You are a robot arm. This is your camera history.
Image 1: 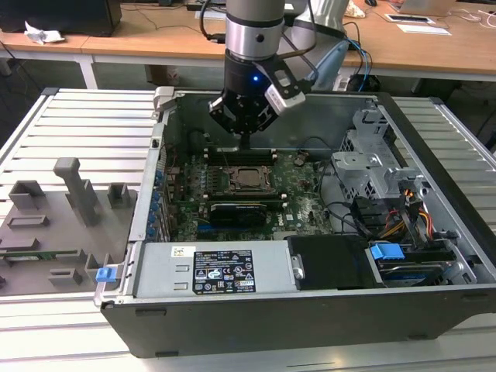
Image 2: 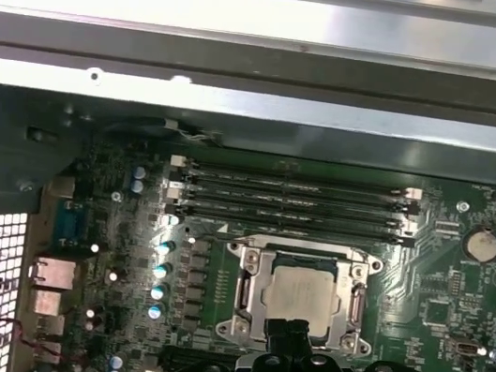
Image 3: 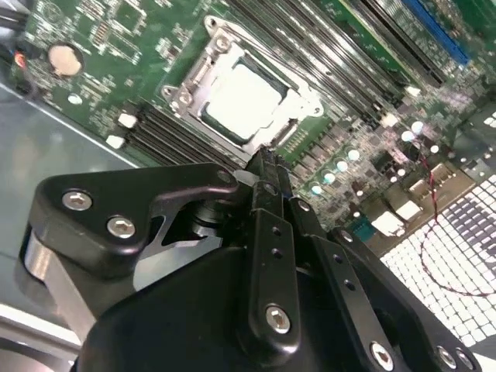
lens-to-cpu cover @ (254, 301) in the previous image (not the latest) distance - 23.7 cm
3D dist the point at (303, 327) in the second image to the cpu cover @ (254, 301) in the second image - 10.0 cm
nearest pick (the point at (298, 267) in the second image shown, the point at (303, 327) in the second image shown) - the point at (303, 327) in the second image shown
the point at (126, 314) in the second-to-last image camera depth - 24.7 cm
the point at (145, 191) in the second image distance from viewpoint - 24.9 cm
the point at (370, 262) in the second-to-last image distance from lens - 24.0 cm
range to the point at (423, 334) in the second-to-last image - 23.9 cm
